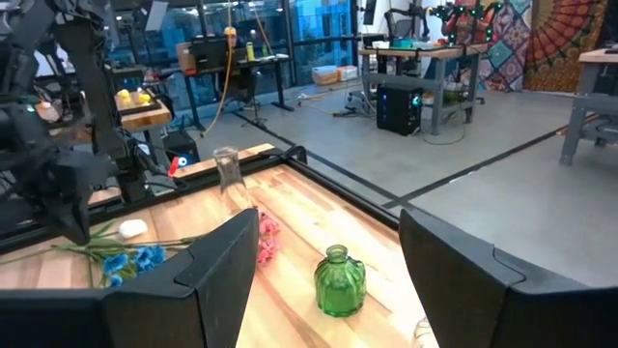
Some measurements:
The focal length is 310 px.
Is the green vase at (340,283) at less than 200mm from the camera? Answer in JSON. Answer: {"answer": false}
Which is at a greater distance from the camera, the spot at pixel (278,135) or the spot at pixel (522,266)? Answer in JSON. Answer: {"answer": "spot at pixel (278,135)"}
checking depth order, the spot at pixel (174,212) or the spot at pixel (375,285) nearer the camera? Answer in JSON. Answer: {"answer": "spot at pixel (375,285)"}
